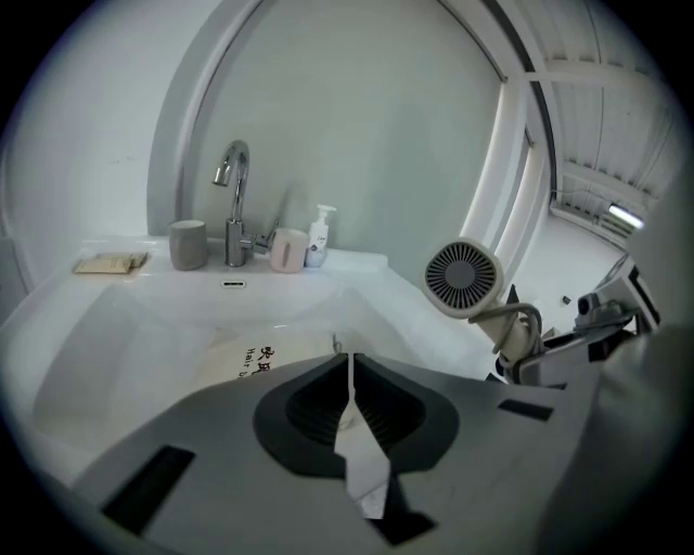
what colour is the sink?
The sink is white.
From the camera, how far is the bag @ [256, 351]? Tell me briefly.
Somewhere near 26.9cm.
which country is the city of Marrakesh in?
Marrakesh is in Morocco.
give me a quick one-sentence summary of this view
A wrist or gripper camera looks over a white sink with a tap, cups and a pump bottle along the back, and a hair dryer held off to the right.
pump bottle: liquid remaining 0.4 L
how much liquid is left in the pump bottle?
0.4 L
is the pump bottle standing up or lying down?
Standing upright
